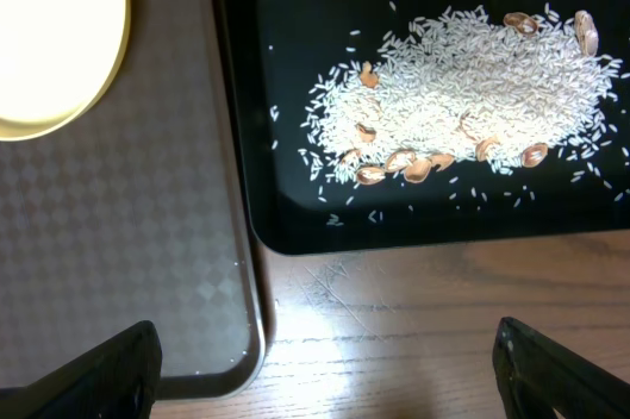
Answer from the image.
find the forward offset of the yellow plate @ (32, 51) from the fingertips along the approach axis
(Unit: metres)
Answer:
Counting only the direction the gripper points, the yellow plate @ (32, 51) is ahead of the jaw tips by 0.230 m.
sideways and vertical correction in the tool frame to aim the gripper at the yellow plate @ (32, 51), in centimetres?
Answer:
The sideways and vertical offset from the gripper's axis to the yellow plate @ (32, 51) is 21.1 cm left and 6.2 cm up.
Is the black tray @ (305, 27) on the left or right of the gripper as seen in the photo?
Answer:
With the gripper as reference, the black tray @ (305, 27) sits to the left.
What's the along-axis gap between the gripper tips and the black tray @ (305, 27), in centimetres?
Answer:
Moving straight along its axis, the tool tip reaches the level of the black tray @ (305, 27) after 21.5 cm.
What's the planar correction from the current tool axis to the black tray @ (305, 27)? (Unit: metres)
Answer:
In gripper coordinates, pointing the fingers straight at the black tray @ (305, 27) calls for a shift of 0.011 m left and 0.076 m up.
